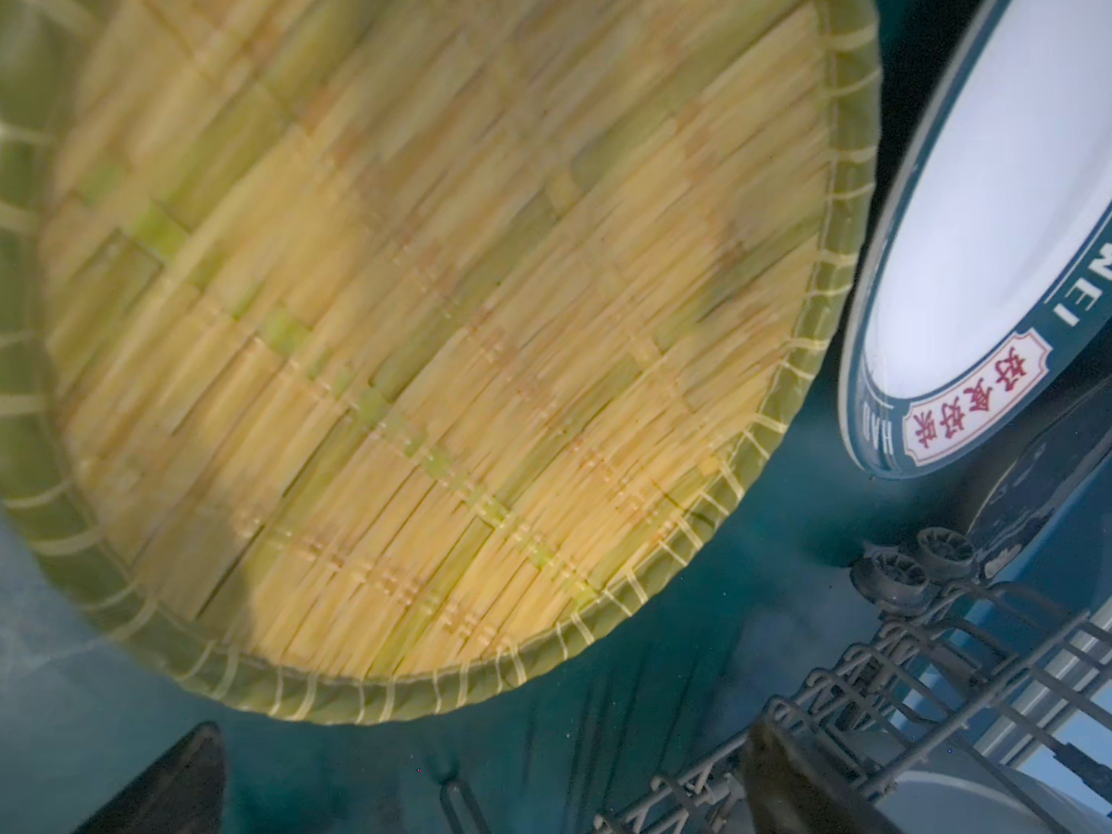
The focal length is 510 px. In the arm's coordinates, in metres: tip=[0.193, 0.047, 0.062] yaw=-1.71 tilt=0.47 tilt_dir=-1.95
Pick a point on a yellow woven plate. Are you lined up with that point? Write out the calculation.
Yellow woven plate: pixel (399, 235)
Spot straight below the gripper: (400, 585)
Gap right in the image ≈ 0.008 m
Gap up in the image ≈ 0.075 m
Image right, in the arm's axes = (cos(yaw), sin(yaw)) = (cos(-1.71), sin(-1.71)) = (-0.139, -0.990)
Image up, in the arm's axes = (-sin(yaw), cos(yaw)) = (0.990, -0.139)
Move = gap right · image right + gap up · image up = 0.008 · (-0.139, -0.990) + 0.075 · (0.990, -0.139) = (0.073, -0.018) m
Goal = tip + move = (0.193, 0.047) + (0.073, -0.018) = (0.266, 0.029) m
Length of the move = √(0.073² + (-0.018)²) = 0.075 m
Lined up (within 0.02 m)? 0.075 ≥ 0.02, so no
